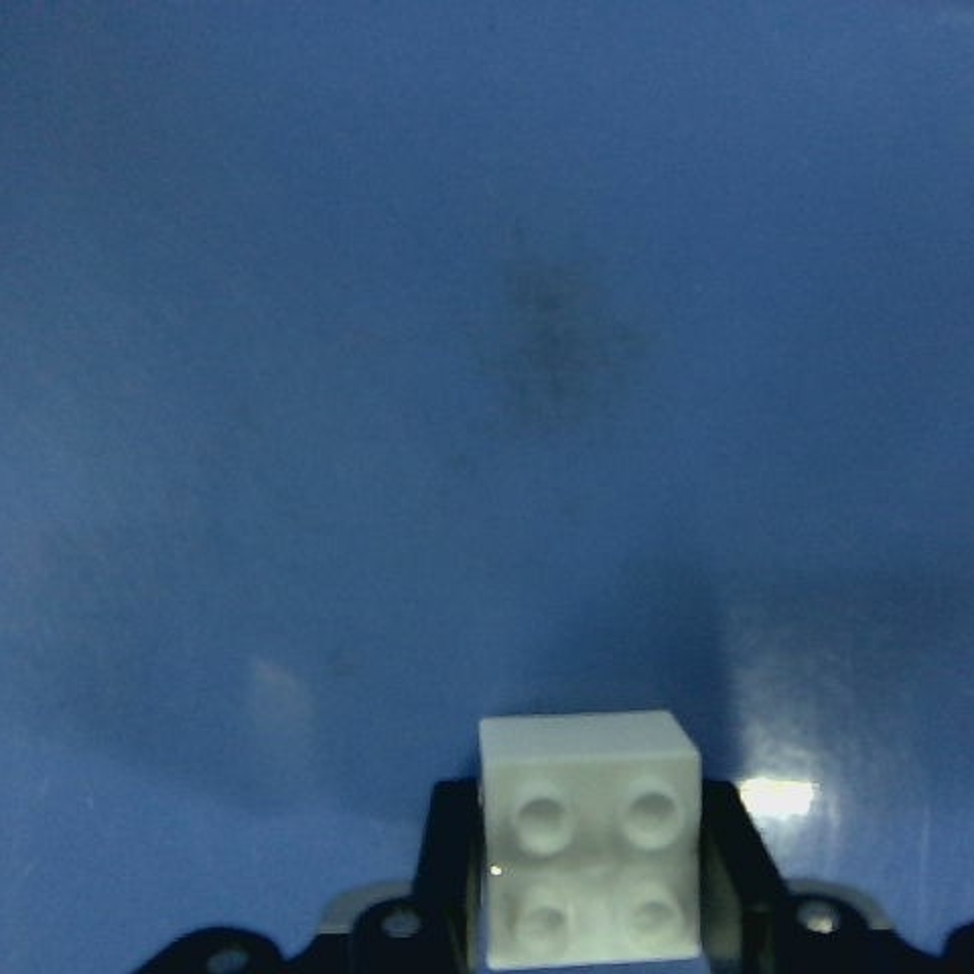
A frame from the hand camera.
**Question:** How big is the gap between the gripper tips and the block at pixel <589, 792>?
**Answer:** 1.1in.

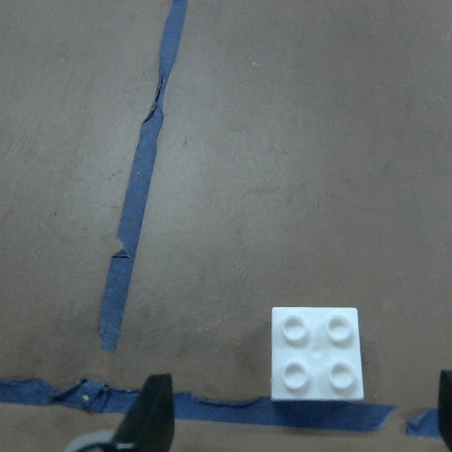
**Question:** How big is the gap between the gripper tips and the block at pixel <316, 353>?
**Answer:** 0.6in.

